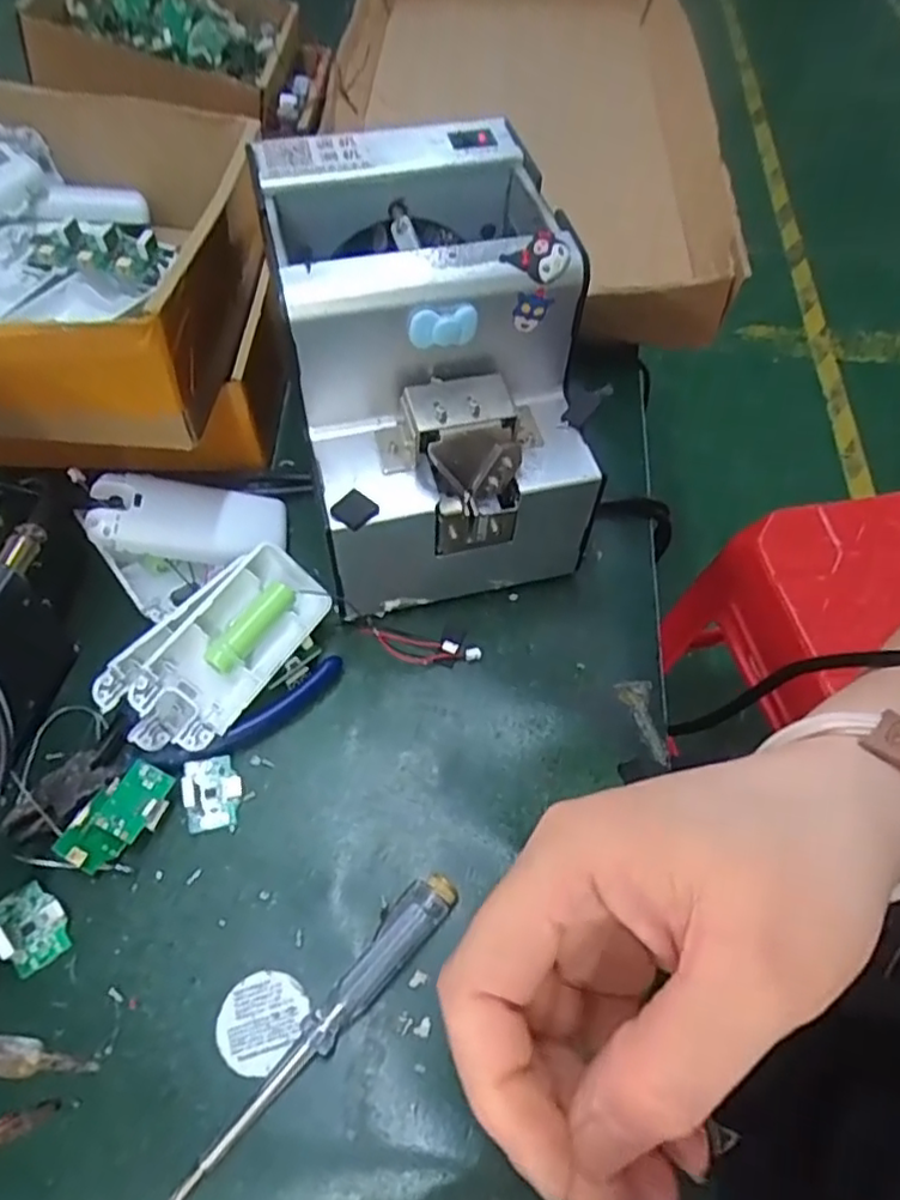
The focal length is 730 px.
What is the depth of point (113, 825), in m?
0.30
